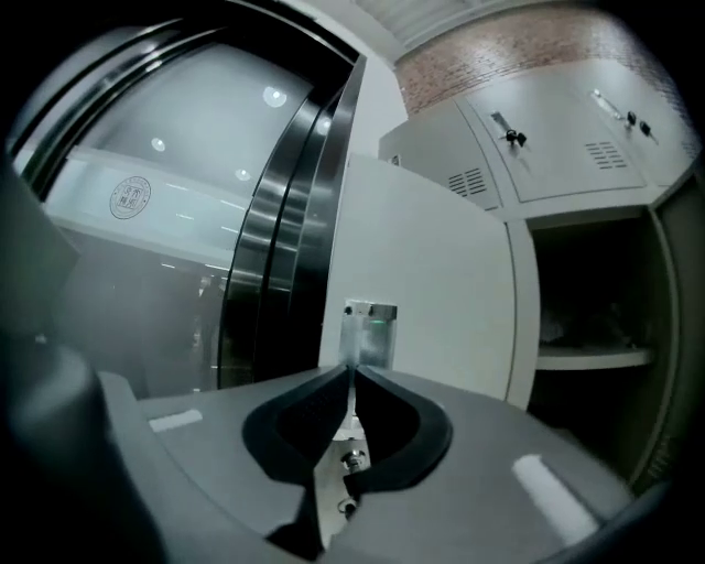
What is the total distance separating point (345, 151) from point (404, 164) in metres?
0.179

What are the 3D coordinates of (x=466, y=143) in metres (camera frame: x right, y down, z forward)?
(0.254, -0.307, 0.268)

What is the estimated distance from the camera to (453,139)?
0.293 meters

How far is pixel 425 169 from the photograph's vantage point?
34.1 centimetres

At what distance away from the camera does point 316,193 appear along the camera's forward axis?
351 mm

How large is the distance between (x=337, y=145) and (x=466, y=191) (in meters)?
0.370

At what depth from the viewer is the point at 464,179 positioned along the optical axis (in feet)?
0.881

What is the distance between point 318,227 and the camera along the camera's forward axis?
1.147 feet

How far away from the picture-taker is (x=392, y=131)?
1.533 feet

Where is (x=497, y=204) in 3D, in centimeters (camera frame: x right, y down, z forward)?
(24.7, -13.0, 21.9)

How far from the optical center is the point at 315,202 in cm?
34.8

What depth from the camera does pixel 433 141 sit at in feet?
1.100
